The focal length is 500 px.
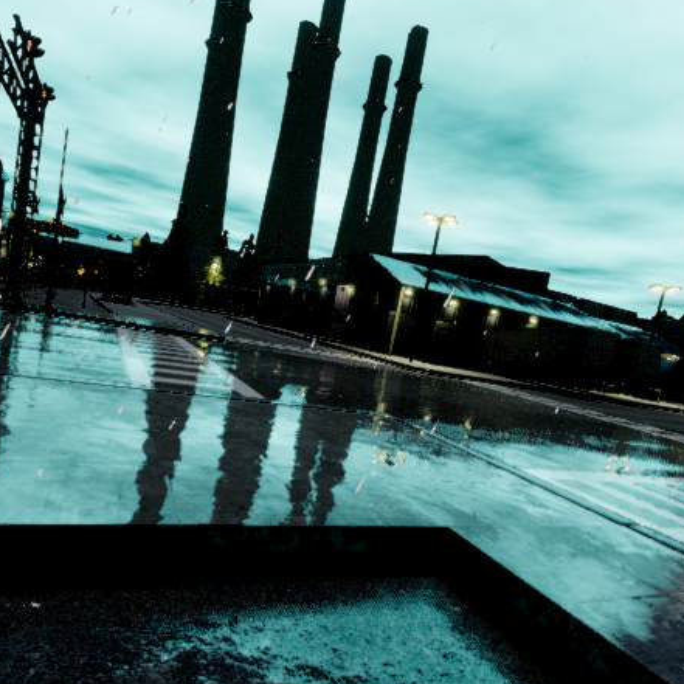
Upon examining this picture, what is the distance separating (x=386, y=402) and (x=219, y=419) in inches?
306

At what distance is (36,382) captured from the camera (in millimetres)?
7033

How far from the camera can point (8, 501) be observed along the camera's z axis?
327cm

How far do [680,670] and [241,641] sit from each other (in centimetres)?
266

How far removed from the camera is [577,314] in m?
50.2

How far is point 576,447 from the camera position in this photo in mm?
12569

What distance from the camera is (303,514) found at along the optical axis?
4153 mm

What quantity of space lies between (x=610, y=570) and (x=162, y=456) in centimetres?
427

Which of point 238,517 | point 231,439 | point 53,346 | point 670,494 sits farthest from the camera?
point 53,346

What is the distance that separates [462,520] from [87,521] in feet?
11.1

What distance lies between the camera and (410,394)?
56.3 feet

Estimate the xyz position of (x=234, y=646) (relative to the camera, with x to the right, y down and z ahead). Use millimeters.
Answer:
(-684, 1937, 2972)

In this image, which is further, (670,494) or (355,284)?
(355,284)

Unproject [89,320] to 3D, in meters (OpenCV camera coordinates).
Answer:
(-11.28, -0.91, 21.41)

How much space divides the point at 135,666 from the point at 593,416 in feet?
75.8

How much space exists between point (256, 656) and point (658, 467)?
472 inches

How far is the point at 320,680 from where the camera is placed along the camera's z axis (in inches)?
112

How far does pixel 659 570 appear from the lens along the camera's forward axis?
180 inches

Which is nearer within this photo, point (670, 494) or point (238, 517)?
point (238, 517)

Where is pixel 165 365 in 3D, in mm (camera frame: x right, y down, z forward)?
(-4795, 664, 13038)

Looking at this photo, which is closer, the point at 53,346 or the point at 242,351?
the point at 53,346

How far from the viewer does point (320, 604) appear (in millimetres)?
3650

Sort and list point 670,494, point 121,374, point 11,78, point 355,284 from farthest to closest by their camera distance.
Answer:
point 355,284 → point 11,78 → point 121,374 → point 670,494
